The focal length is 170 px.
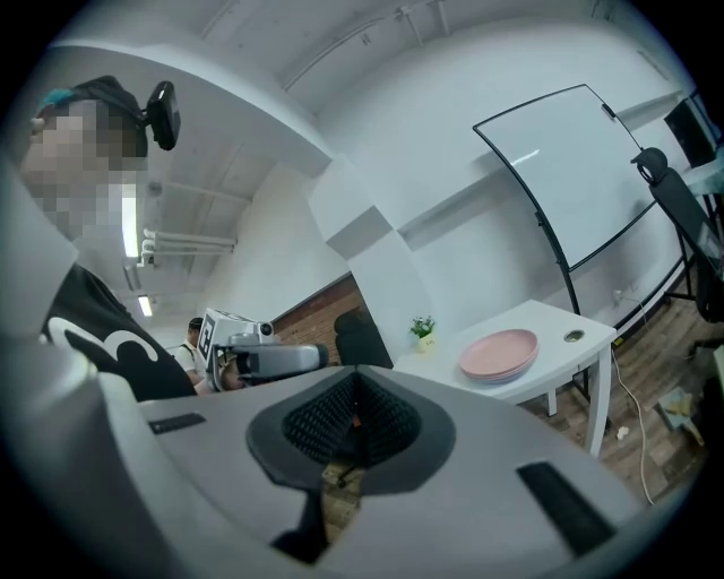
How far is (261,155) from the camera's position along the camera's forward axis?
5.109 ft

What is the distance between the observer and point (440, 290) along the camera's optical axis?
1106 mm

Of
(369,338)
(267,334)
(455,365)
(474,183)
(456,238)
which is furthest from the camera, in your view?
(369,338)

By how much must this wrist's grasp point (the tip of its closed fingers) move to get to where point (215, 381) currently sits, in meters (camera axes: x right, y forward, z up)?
(-0.149, 0.031, -0.052)

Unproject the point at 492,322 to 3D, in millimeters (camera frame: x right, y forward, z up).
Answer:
(675, 739, -196)

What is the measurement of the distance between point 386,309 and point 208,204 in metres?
2.607

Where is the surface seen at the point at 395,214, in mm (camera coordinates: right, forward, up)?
(230, 1073, 463)

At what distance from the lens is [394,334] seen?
3.590 feet

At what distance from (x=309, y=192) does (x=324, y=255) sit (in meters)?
0.514

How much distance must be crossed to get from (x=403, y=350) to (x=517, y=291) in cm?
83.4

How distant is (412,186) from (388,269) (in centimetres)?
57.3

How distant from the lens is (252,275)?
2.032 meters

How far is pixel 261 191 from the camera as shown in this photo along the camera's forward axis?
1889 mm

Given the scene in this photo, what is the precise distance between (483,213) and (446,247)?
1.114 feet

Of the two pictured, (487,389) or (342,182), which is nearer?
(487,389)

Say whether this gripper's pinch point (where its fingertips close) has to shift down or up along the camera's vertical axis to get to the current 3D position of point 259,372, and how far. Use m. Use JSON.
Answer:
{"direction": "down", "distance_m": 0.033}

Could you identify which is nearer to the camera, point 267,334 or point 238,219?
point 267,334

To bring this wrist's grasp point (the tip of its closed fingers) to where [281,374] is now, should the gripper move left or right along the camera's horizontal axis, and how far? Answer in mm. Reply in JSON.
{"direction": "left", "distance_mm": 67}

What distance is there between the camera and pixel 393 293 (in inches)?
42.63

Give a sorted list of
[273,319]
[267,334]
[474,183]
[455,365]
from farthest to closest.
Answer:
[273,319] > [474,183] > [455,365] > [267,334]

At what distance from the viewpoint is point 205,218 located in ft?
6.182

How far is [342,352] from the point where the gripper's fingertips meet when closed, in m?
1.402

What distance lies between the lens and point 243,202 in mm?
2048

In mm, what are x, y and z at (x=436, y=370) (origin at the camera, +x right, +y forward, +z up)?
(302, 612, -344)

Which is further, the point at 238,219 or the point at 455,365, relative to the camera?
the point at 238,219

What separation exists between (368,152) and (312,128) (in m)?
0.620

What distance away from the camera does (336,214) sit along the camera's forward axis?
107.7 centimetres
